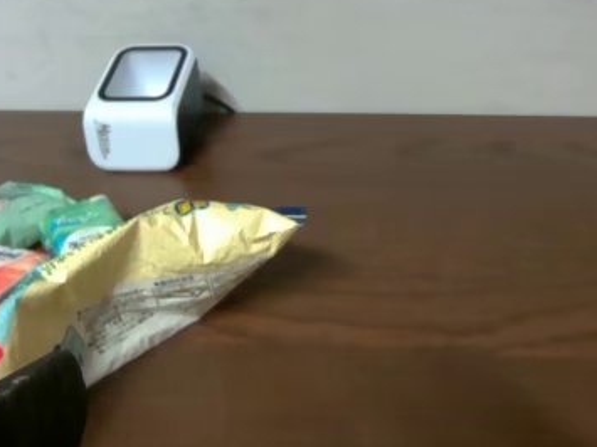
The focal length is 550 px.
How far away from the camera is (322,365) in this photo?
1.030 feet

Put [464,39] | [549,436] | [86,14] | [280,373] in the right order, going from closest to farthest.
[549,436], [280,373], [464,39], [86,14]

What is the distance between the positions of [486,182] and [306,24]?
25.3 cm

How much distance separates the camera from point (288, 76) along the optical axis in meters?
0.598

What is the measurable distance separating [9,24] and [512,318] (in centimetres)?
60.4

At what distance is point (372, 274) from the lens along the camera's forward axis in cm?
37.3

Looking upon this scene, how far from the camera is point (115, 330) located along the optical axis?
31.0 centimetres

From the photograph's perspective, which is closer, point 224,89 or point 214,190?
point 214,190

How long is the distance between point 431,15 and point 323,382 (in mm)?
397

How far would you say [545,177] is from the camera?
45.9 centimetres

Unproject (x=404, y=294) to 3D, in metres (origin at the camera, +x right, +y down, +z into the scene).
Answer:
(0.070, 0.046, 0.354)

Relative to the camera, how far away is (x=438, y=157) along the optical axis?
19.80 inches

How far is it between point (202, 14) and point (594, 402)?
505mm

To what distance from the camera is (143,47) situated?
0.553 m

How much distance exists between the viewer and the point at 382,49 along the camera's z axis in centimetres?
56.3

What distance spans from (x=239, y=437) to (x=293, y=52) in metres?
0.419

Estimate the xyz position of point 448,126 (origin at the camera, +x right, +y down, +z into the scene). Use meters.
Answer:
(0.158, -0.102, 0.557)

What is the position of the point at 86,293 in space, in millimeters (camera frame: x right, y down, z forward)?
(-103, 34, 281)

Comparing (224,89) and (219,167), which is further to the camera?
(224,89)

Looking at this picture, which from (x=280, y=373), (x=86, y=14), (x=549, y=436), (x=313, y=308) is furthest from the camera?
(x=86, y=14)

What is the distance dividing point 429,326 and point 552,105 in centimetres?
36.2

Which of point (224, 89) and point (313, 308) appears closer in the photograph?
point (313, 308)

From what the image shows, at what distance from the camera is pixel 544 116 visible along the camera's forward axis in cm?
56.1
